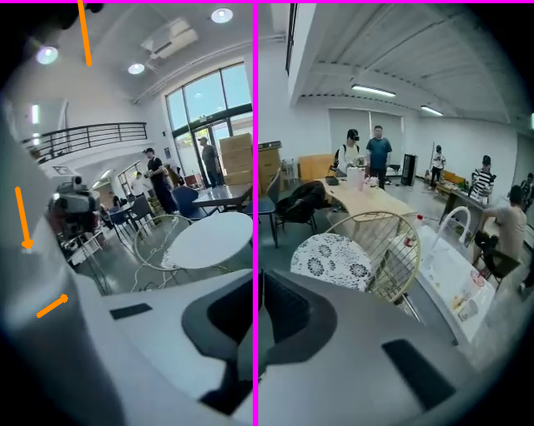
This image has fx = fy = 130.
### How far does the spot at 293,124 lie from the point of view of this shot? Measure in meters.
The camera is separated from the spot at 293,124 by 3.67 metres.

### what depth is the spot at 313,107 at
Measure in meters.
The spot at 313,107 appears at a camera distance of 3.31 metres.

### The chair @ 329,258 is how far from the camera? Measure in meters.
The distance from the camera to the chair @ 329,258 is 0.62 metres.

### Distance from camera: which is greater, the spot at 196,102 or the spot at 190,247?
Of the two, the spot at 196,102 and the spot at 190,247, the farther is the spot at 196,102.

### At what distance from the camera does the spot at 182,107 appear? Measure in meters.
The spot at 182,107 sits 3.64 metres from the camera.

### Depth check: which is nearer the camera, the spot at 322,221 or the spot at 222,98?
Comparing the spot at 322,221 with the spot at 222,98, the nearer to the camera is the spot at 322,221.

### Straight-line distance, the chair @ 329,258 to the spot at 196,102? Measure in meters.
A string stretched from the chair @ 329,258 to the spot at 196,102 would measure 6.24 metres.

